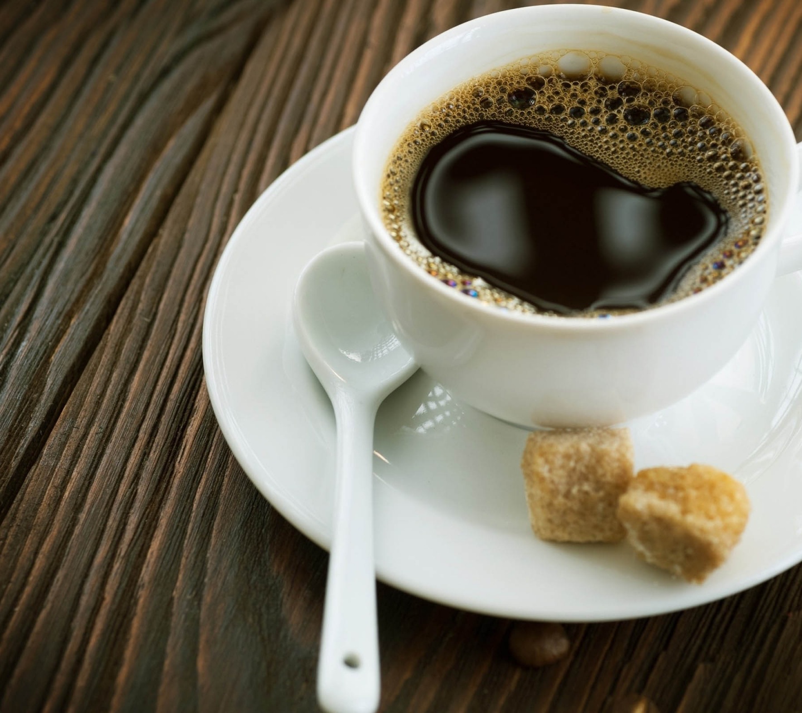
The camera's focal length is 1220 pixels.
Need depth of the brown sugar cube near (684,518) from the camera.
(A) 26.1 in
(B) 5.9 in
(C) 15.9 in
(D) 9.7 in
D
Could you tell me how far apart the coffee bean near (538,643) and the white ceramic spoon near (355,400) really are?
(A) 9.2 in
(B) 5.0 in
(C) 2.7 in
C
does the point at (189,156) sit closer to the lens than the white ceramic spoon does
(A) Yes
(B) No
B
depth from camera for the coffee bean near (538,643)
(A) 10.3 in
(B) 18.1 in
A
